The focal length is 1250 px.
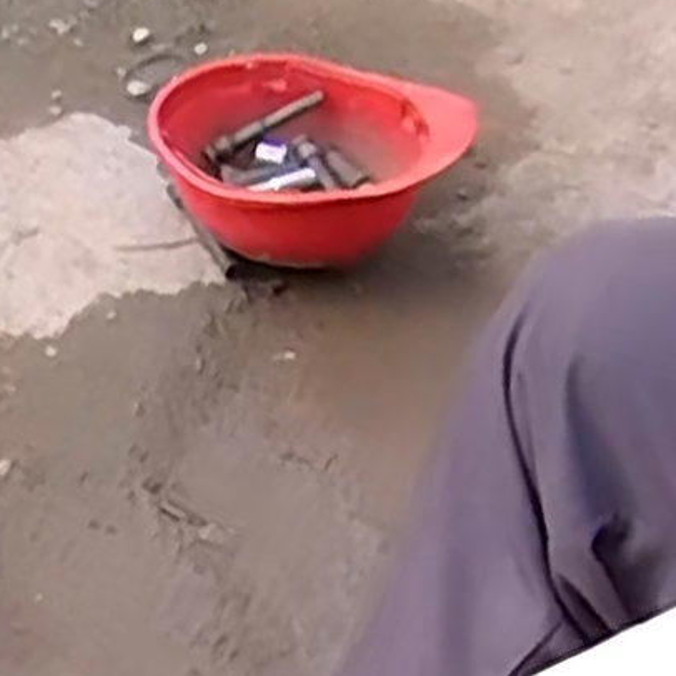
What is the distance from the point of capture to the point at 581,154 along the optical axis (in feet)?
3.938

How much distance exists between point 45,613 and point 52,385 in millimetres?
208

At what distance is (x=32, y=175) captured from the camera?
3.944 feet

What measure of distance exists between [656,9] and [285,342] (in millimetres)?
579

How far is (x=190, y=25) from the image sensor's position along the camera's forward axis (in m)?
1.354

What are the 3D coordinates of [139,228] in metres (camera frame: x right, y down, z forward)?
(-0.184, -0.101, 1.145)

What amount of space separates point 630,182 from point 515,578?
744 millimetres

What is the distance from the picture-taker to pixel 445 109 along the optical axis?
3.459 feet

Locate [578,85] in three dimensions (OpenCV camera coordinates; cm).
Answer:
(23.9, -25.2, 125.6)

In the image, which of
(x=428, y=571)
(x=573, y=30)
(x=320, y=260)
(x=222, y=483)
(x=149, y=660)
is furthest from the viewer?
(x=573, y=30)

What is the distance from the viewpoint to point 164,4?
4.534 feet

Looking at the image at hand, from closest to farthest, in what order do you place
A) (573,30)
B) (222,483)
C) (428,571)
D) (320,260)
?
(428,571) → (222,483) → (320,260) → (573,30)

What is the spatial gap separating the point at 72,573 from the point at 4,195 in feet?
1.385

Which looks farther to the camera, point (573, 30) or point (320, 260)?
point (573, 30)

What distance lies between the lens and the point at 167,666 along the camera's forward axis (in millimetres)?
870

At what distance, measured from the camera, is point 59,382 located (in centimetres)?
103.5

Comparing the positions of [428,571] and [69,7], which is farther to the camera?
[69,7]

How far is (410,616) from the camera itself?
1.951 ft

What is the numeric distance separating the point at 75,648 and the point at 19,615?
2.03 inches

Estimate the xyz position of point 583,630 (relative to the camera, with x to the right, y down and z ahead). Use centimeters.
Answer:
(8.9, 10.6, 46.5)

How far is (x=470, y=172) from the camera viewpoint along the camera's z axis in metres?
1.205

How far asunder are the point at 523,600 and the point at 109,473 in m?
0.558

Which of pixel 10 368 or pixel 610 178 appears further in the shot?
pixel 610 178
